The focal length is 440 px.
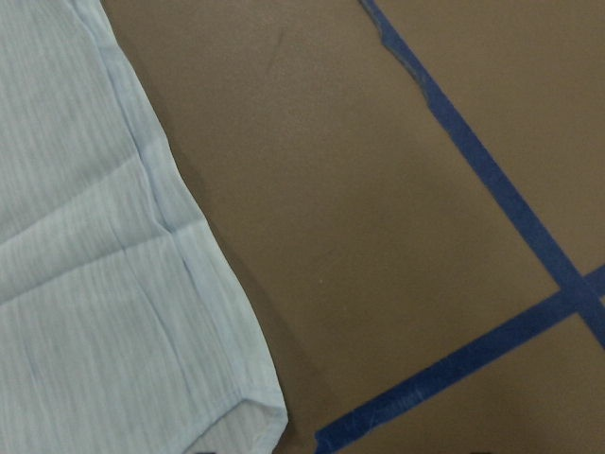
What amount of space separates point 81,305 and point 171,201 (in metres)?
0.06

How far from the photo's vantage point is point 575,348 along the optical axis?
0.17m

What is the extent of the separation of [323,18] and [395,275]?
0.442 ft

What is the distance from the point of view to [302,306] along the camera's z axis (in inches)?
7.35

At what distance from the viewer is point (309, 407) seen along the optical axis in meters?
0.18

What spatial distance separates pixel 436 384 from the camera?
17.1 cm

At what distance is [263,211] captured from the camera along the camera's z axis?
200 mm

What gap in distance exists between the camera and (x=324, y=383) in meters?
0.18

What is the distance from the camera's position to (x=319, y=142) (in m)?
0.20

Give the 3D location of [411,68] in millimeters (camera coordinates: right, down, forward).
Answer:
(51, -74, 207)

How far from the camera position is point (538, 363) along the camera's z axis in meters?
0.17

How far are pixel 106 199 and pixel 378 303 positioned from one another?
0.14 meters

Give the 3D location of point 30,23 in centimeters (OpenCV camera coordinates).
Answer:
(-15.5, -11.5, 24.6)

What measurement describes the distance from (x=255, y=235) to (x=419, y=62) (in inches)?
4.43

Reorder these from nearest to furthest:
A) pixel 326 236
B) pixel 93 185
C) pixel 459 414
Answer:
pixel 459 414
pixel 326 236
pixel 93 185

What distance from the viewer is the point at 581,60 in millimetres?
197

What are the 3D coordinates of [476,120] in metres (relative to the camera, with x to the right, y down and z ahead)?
(0.078, -0.047, 0.196)

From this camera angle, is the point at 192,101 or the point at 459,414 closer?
the point at 459,414

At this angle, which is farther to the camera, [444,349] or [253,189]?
[253,189]

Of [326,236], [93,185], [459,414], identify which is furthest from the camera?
[93,185]

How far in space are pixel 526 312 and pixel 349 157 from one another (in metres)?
0.10

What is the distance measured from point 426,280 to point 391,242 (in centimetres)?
2.1
